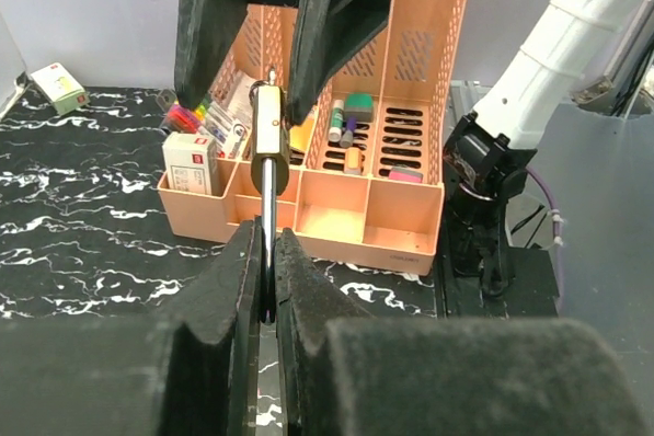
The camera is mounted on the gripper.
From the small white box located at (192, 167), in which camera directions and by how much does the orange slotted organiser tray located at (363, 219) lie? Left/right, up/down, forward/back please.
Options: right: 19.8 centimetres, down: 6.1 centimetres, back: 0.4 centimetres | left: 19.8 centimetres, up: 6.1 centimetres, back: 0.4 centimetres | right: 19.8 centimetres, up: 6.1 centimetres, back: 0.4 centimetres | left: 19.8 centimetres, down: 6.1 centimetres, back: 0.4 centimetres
right: 19.8 centimetres, down: 6.1 centimetres, back: 0.4 centimetres
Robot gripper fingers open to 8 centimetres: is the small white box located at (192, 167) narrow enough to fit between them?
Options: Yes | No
Yes
